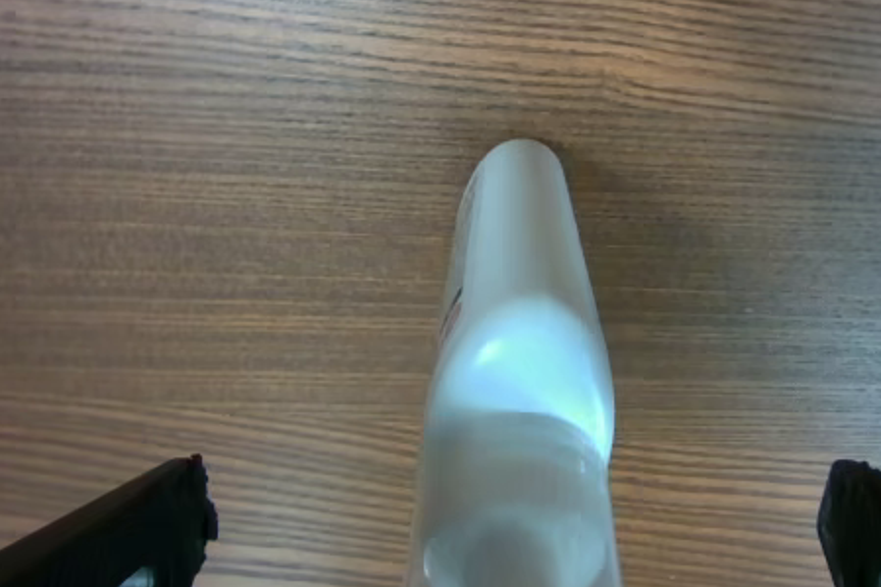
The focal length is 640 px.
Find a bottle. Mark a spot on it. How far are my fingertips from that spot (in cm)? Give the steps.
Where the fingertips would meet: pixel (514, 490), depth ≈ 9.5 cm
Bottle: pixel (511, 550), depth ≈ 8.2 cm
Forward = object depth − fingertip depth = 8.2 − 9.5 = -1.3 cm
Right of the fingertips ≈ 0.0 cm
Down from the fingertips ≈ 0.3 cm
Distance = √(forward² + right² + down²) = √((-1.3)² + 0.0² + 0.3²) = 1.3 cm
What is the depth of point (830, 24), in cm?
16.2
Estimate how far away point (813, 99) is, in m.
0.17
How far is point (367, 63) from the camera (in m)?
0.17
